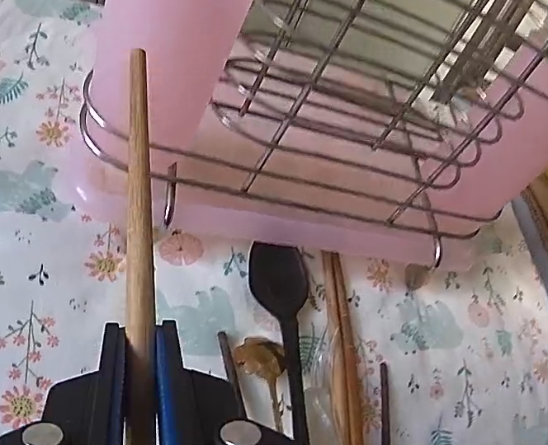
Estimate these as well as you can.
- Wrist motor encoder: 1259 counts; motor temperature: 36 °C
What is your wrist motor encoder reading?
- 1259 counts.
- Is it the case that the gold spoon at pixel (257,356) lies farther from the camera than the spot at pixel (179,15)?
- Yep.
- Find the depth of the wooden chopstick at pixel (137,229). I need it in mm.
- 131 mm.
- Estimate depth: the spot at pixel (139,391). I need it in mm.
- 107 mm.
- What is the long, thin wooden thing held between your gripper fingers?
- It looks like a wooden chopstick.
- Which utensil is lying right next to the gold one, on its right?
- The black spoon.
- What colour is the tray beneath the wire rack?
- The tray is pink.
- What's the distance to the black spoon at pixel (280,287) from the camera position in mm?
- 270 mm.
